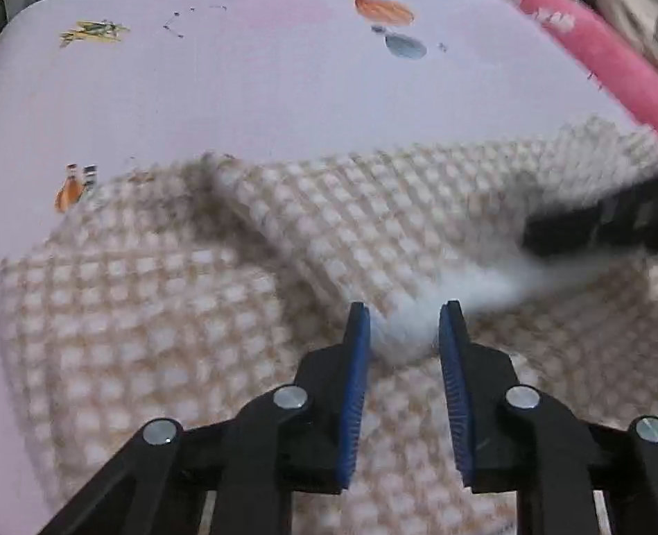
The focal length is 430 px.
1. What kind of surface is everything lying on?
A pale surface with small printed pictures
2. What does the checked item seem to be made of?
It seems to be made of soft woven fabric.
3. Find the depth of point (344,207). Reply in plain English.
19.3 centimeters from the camera.
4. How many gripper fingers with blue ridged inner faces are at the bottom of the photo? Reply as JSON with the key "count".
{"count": 2}
